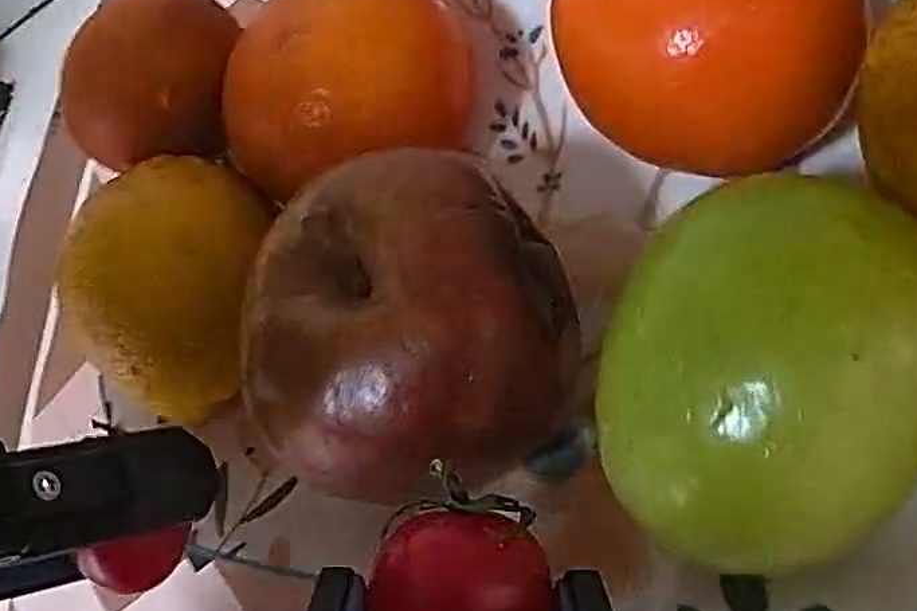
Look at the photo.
The real width of the bruised apple at (412, 333) is roughly 5.9cm.
